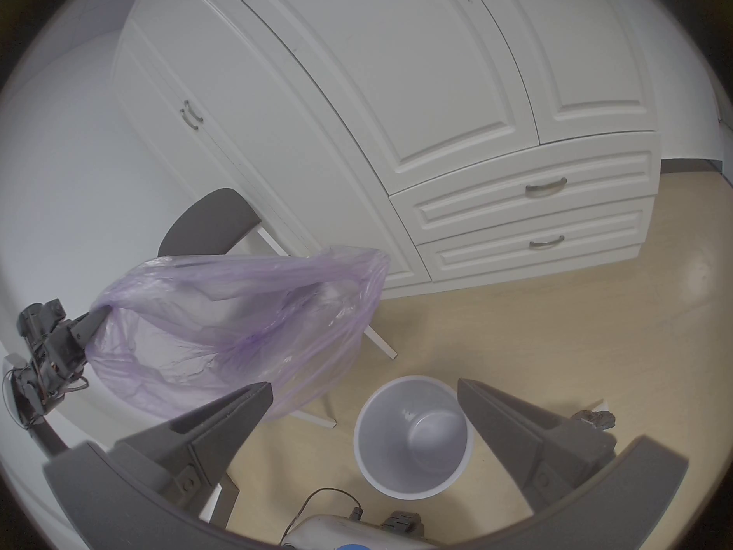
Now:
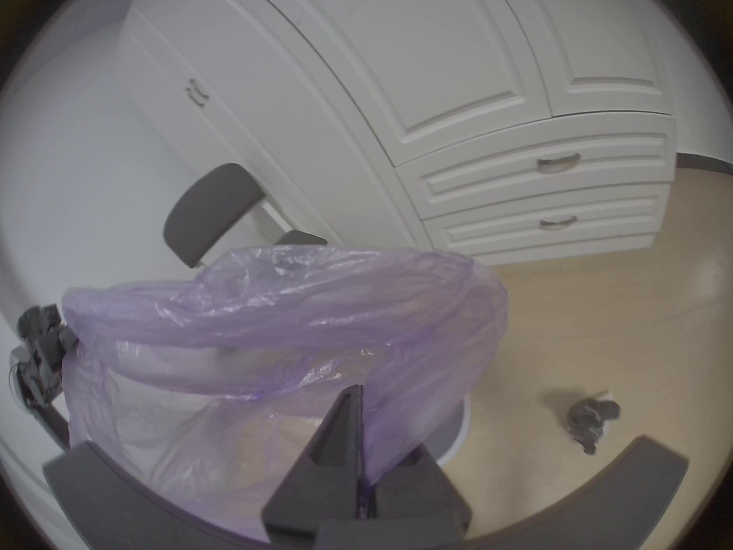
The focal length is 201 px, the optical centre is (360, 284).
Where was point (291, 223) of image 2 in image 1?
[286, 248]
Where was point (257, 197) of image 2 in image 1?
[253, 221]
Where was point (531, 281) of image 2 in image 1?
[522, 299]
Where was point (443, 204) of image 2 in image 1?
[436, 230]
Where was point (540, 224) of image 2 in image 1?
[530, 245]
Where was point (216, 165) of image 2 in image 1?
[211, 189]
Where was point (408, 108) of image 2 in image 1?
[402, 140]
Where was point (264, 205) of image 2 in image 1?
[259, 230]
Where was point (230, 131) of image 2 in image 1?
[226, 156]
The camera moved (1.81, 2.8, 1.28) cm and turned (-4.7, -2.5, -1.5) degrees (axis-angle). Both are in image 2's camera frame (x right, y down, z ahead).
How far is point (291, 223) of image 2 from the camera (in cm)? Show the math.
Match in image 1: (286, 248)
Lens distortion: small
Corrected for the turn = (286, 248) rotated by (4.7, 2.5, 1.5) degrees = (296, 230)
Parallax in y = 230 - 223 = 7 px, too small to triangulate
Depth ≈ 81.3 cm
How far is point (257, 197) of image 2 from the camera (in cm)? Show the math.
Match in image 1: (253, 221)
Lens distortion: too large to triangulate
Depth ≈ 63.2 cm
